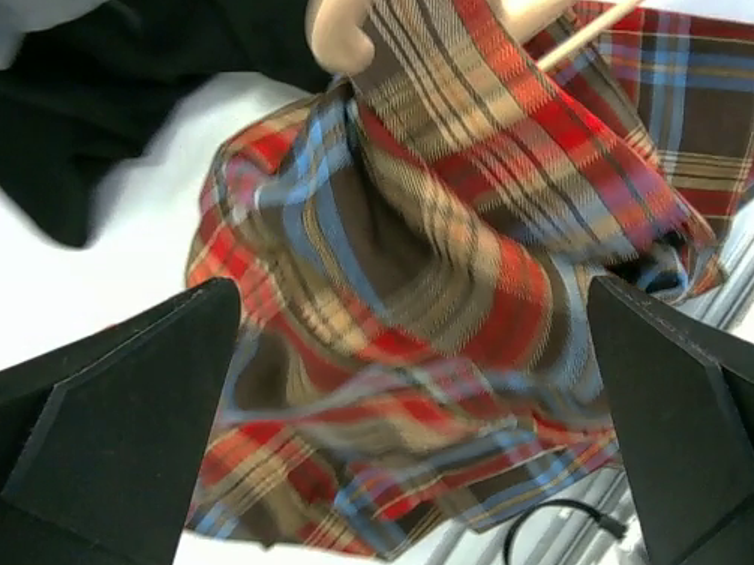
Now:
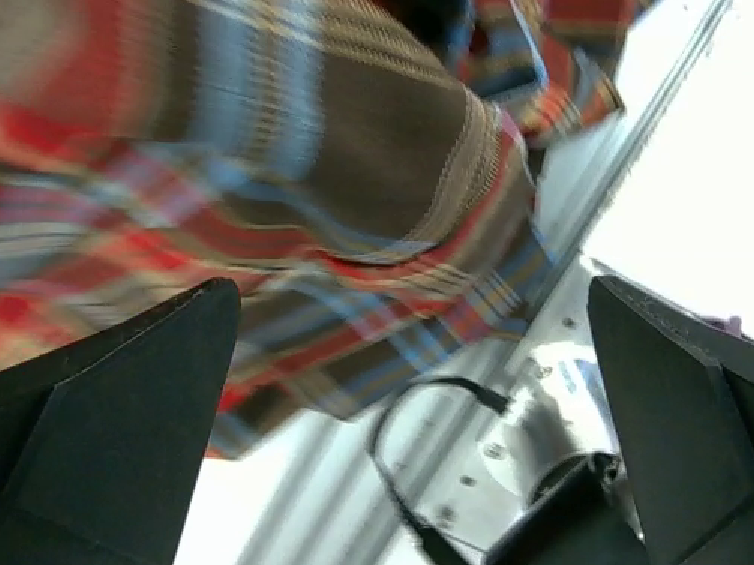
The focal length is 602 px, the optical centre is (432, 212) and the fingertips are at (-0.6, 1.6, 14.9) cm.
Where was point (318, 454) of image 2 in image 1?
[447, 559]
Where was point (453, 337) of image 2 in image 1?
[577, 466]
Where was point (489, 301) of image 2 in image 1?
[610, 436]
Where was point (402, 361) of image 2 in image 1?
[533, 484]
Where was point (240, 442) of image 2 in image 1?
[395, 545]
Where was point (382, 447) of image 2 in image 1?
[511, 561]
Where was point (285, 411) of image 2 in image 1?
[433, 520]
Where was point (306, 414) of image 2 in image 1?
[448, 524]
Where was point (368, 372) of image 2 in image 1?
[504, 492]
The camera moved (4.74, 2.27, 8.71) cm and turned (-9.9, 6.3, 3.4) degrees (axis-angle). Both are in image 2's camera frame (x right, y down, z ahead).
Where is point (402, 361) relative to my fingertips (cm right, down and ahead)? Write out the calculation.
Match in image 1: (533, 484)
Lens distortion: small
Without the rotation = (533, 484) rotated by (9.9, -6.3, -3.4) degrees = (474, 360)
Shift in x = 474 - 402 = 72 px
Pixels from centre = 474 - 432 = 42 px
Depth = (focal length · move right - pixels from centre · move ahead) / shift = (602 · 4.74 - 42 · 8.71) / 72 = (2853.48 - 365.82) / 72 = 2487.66 / 72 = 34.6 cm
Right of the camera = (x - centre x) · depth / focal length = (402 - 432) · 34.6 / 602 = -1.7 cm
Down from the camera = (y - centre y) · depth / focal length = (361 - 212) · 34.6 / 602 = 8.6 cm
From the fingertips = (right, down, depth) - fingertips = (-1.7, 8.6, 34.6) - (-0.6, 1.6, 14.9) = (-1.1, 7.0, 19.7) cm
Between the fingers? no
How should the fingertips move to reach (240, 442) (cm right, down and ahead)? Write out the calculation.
Match in image 1: (395, 545)
Lens distortion: small
Without the rotation = (395, 545) rotated by (9.9, -6.3, -3.4) degrees = (349, 426)
Shift in x = 349 - 240 = 109 px
Pixels from centre = 349 - 432 = -83 px
Depth = (focal length · move right - pixels from centre · move ahead) / shift = (602 · 4.74 - (-83) · 8.71) / 109 = (2853.48 - (-722.93)) / 109 = 3576.41 / 109 = 32.8 cm
Right of the camera ≈ -10.6 cm
Down from the camera ≈ 12.8 cm
From the fingertips = (right, down, depth) - fingertips = (-10.6, 12.8, 32.8) - (-0.6, 1.6, 14.9) = (-10.0, 11.2, 17.9) cm
Between the fingers? no
